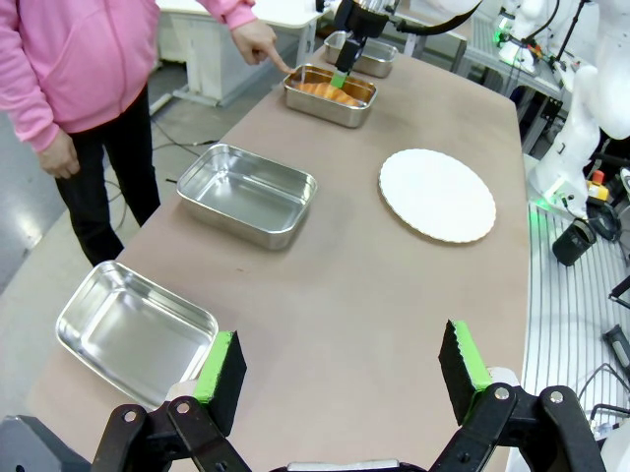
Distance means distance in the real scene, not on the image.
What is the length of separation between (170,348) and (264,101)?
0.543 metres

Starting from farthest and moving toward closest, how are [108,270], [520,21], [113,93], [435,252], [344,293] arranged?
1. [520,21]
2. [113,93]
3. [435,252]
4. [344,293]
5. [108,270]

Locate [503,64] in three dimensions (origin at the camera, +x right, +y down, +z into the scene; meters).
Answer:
(0.843, -0.791, 1.304)

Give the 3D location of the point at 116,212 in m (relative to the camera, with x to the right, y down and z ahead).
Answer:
(-0.991, -0.142, 1.596)

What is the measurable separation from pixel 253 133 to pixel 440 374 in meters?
0.523

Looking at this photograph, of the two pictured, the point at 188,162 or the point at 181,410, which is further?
the point at 188,162

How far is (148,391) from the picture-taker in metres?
0.359

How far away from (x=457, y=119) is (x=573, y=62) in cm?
164.6

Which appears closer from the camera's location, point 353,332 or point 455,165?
point 353,332

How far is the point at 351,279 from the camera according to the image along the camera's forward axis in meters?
0.490

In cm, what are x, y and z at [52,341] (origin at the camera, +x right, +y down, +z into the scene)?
(-111.5, 42.7, 118.7)

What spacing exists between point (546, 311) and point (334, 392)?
22.29 inches

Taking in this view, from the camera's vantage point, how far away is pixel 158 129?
198.3 centimetres

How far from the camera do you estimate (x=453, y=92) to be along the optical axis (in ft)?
2.867

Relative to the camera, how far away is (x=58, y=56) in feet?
1.689

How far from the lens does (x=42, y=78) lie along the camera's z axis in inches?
20.74

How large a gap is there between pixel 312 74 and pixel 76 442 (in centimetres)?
81.1

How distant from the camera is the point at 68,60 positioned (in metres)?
0.539

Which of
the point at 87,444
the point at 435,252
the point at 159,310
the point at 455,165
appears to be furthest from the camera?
the point at 455,165

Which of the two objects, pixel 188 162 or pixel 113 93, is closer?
pixel 113 93

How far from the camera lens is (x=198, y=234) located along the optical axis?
0.499 meters

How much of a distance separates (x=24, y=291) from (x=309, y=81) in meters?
1.578

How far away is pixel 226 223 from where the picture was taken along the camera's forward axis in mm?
480
